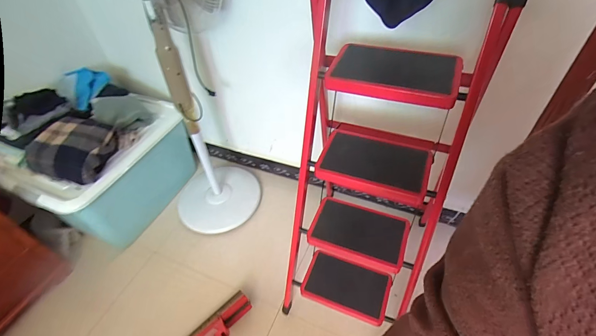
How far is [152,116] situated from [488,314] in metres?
1.394

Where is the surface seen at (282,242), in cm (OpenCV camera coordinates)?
(-6.5, 31.4, 128.5)

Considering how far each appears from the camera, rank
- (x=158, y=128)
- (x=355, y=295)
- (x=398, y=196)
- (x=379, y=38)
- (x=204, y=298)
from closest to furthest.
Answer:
(x=398, y=196), (x=379, y=38), (x=355, y=295), (x=204, y=298), (x=158, y=128)

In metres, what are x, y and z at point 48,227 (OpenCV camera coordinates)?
(-1.013, 0.243, 1.242)

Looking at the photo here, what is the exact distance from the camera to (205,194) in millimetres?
1411

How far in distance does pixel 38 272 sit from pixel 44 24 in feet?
3.487

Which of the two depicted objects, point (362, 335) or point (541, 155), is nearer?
point (541, 155)

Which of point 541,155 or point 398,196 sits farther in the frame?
point 398,196

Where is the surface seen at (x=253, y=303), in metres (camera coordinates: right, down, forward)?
(-0.159, 0.479, 1.084)

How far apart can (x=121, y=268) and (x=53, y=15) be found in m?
1.130

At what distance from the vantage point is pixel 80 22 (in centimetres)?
136.6

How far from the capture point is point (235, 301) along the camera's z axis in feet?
3.522

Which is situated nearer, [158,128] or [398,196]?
[398,196]

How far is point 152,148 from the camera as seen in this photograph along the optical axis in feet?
4.253

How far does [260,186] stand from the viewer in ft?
4.879

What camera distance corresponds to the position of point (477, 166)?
108.6 centimetres

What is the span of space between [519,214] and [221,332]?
3.281 feet

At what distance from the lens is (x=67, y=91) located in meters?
1.286

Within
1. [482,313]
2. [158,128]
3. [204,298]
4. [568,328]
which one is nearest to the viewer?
[568,328]

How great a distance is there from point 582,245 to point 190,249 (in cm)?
133.4

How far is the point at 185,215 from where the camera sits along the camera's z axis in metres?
1.351

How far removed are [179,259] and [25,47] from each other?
122.6cm

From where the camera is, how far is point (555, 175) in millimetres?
142
